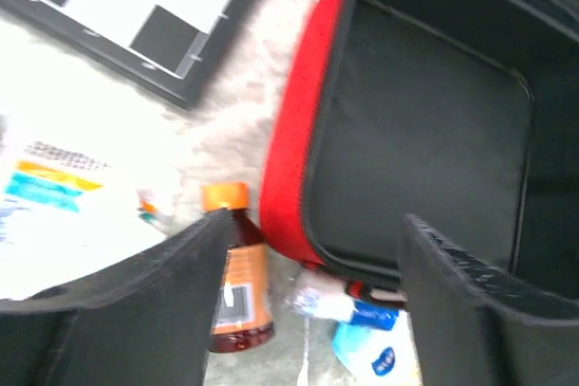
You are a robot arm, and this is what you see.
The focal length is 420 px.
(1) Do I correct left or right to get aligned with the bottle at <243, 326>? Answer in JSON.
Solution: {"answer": "left"}
